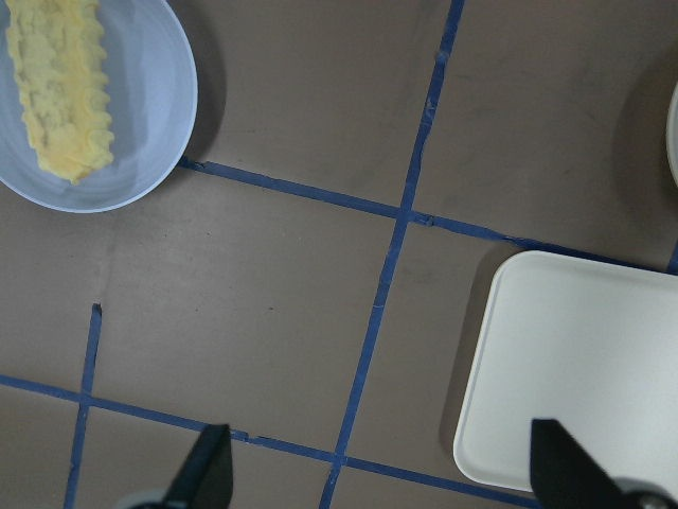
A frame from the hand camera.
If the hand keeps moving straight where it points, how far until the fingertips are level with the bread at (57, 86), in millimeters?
Around 221 mm to go.
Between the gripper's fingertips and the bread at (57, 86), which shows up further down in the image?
The gripper's fingertips are further down in the image.
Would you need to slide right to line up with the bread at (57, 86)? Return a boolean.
False
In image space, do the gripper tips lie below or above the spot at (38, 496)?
In the frame, the gripper tips are above the spot at (38, 496).
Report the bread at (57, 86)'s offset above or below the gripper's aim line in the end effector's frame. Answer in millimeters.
Shift 158 mm up.
